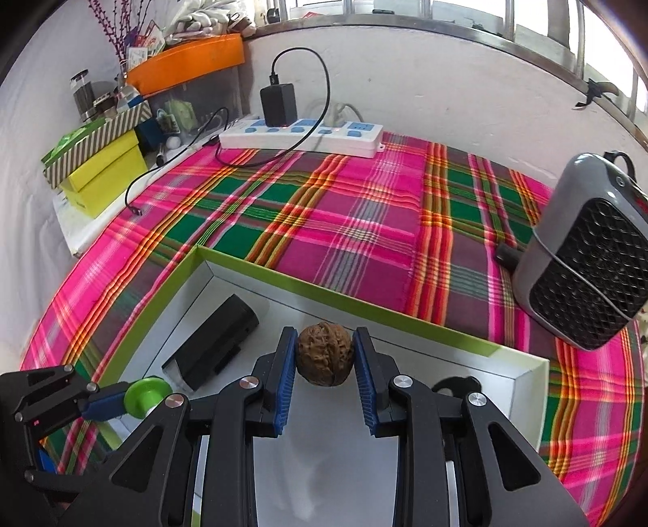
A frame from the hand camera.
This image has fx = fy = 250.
<question>is the brown walnut at [324, 353] closer than 200 mm to the camera</question>
<answer>yes</answer>
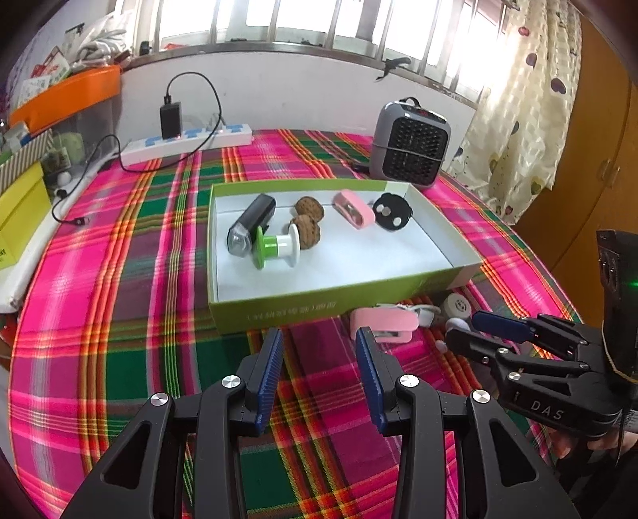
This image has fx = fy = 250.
<question>is the green-walled shallow box at [319, 310] closer than 71 mm to the camera</question>
<answer>no</answer>
